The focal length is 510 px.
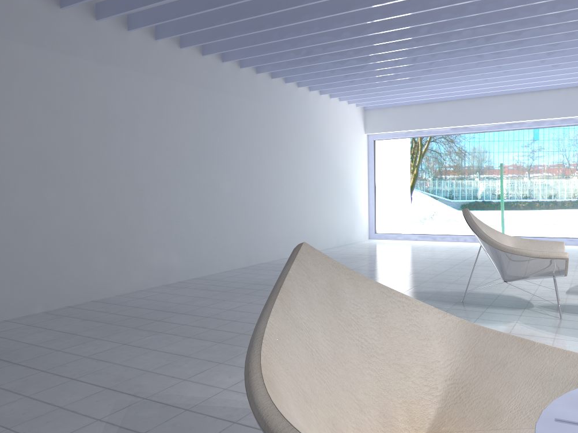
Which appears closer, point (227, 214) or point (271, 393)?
point (271, 393)

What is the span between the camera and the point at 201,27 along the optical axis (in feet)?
15.6

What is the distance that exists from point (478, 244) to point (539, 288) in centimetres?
404

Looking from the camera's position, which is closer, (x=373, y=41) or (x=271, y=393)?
(x=271, y=393)

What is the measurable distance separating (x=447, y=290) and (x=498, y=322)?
44.8 inches

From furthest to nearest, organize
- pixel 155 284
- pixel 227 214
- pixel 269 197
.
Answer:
1. pixel 269 197
2. pixel 227 214
3. pixel 155 284

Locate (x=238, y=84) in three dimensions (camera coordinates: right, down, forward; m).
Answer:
(-0.62, -1.62, 6.25)

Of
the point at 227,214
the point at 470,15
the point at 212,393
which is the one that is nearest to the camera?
the point at 212,393

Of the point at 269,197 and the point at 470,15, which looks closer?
the point at 470,15

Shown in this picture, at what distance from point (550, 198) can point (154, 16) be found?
8066 millimetres

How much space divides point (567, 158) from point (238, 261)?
6.78 metres

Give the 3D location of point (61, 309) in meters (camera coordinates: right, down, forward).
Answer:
(-1.85, 0.75, 4.16)

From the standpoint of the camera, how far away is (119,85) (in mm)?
4706

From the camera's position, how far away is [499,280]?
504 cm

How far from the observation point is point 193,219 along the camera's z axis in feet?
18.3

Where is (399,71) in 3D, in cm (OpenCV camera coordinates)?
(145, -190, 666)

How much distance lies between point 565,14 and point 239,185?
3.84 m

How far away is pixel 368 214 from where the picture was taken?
978cm

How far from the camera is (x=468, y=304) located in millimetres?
4026

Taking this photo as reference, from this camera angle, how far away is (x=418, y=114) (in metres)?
9.05

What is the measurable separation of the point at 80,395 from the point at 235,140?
4.25 meters

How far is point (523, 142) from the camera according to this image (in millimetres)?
9809

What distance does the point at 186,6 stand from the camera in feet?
14.4
